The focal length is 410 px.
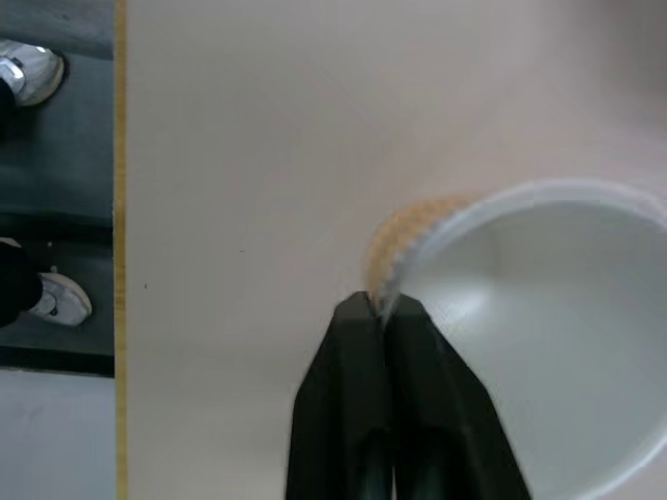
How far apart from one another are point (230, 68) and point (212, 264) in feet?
0.26

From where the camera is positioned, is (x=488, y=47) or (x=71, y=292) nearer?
(x=488, y=47)

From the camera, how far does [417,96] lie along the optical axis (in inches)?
6.31

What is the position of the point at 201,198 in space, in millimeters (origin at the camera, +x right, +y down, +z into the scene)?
(-51, -20, 167)

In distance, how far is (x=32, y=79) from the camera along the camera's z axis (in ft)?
2.25

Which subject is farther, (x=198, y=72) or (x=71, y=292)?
(x=71, y=292)

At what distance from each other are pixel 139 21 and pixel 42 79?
28.40 inches

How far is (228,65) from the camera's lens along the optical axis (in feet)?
0.50

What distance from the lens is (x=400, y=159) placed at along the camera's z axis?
16.6 cm

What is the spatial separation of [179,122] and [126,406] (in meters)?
0.14

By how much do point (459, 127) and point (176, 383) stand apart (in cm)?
17.1

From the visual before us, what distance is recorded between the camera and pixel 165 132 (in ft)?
0.52

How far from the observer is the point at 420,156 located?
0.17 metres

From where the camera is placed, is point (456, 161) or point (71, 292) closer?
point (456, 161)

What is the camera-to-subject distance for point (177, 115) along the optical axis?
0.511 ft

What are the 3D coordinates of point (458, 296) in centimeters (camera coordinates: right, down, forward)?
(4.4, 1.7, 14.0)

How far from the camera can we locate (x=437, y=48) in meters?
0.16

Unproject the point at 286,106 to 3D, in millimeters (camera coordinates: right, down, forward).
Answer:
(-16, -54, 159)

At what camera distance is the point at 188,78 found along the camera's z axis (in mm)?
152

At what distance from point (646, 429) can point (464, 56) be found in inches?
5.28

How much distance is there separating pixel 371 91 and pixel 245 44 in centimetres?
5.0
